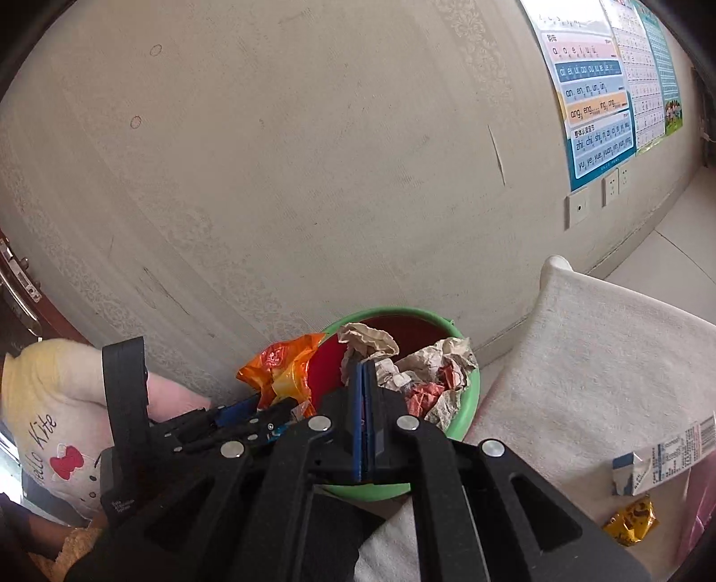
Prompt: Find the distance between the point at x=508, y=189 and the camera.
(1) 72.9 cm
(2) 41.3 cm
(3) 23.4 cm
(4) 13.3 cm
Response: 2

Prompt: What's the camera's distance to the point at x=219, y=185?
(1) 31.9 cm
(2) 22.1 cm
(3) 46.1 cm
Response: 1

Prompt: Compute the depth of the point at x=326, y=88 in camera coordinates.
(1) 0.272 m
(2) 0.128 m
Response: 1

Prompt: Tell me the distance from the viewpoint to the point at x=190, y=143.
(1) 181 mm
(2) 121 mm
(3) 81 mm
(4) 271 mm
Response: 4

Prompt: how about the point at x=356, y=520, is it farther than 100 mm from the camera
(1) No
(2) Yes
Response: 2

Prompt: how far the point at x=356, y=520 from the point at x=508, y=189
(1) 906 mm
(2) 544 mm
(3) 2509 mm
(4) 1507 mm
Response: 2

